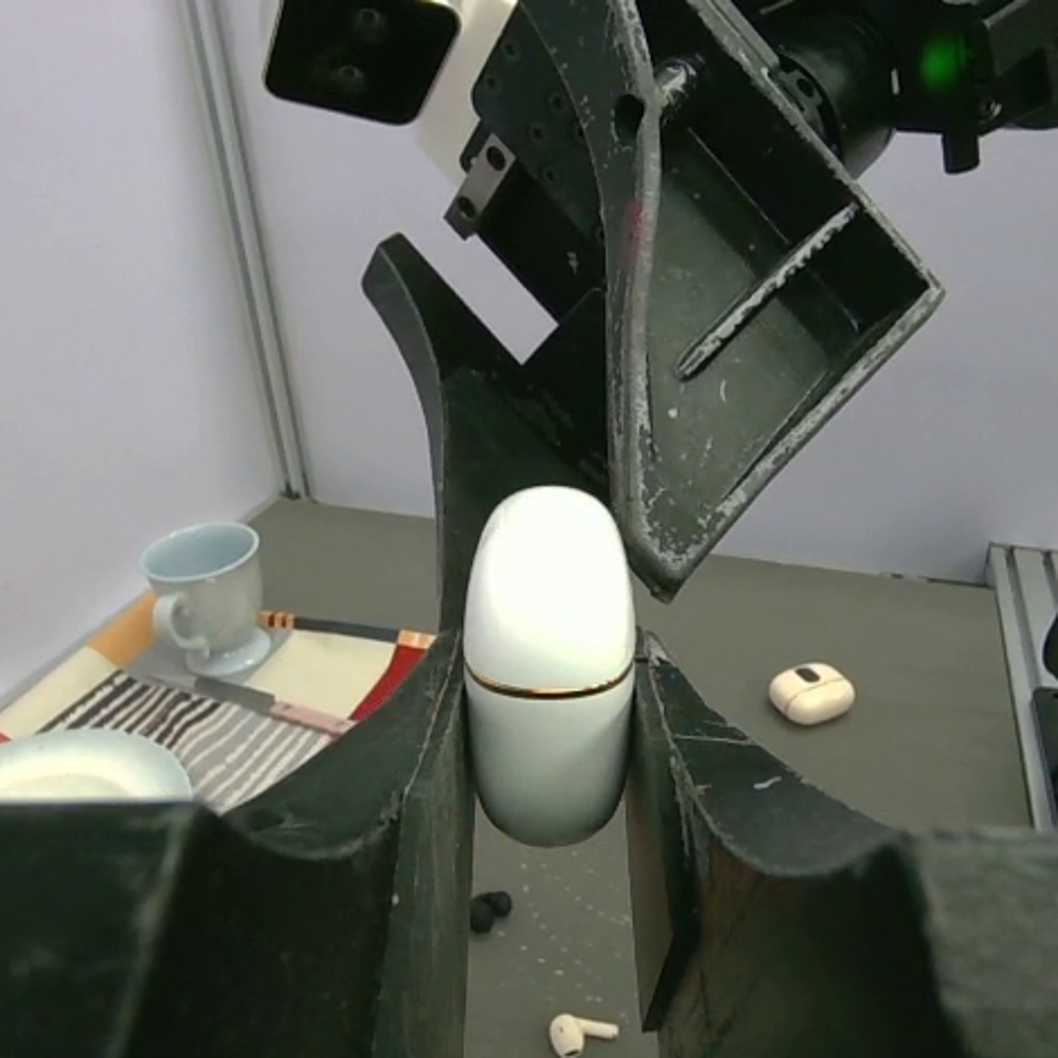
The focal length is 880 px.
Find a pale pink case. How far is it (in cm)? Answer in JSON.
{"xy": [811, 694], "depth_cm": 59.1}
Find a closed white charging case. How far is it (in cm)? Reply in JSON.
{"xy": [548, 653], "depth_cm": 11.9}
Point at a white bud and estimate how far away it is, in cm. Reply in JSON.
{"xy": [584, 1034], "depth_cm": 41.2}
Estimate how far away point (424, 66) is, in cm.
22.5
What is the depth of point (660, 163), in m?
0.161
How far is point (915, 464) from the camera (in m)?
0.779
